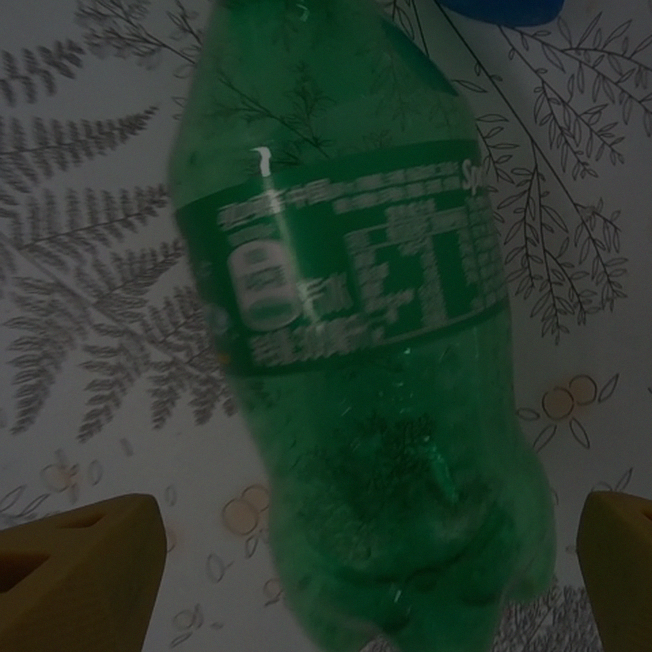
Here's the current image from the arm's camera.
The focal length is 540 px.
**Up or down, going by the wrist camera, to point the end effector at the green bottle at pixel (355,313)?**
up

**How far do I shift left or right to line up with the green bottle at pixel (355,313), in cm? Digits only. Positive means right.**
-0.3

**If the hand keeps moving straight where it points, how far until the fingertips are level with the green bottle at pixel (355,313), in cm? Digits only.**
0.8

